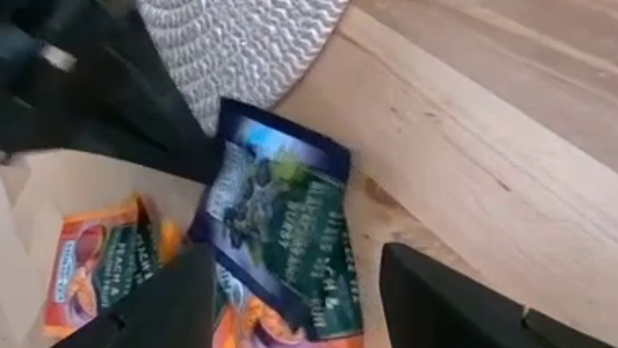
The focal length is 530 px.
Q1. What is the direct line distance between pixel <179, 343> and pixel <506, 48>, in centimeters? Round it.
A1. 13cm

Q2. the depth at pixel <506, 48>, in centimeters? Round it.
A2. 16cm, roughly.

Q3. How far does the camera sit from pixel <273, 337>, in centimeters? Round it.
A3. Looks like 19cm.

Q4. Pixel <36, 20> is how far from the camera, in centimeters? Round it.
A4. Depth: 16cm.

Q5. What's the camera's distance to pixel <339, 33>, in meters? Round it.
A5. 0.20m or so.

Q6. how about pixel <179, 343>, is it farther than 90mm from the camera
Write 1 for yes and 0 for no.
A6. 0

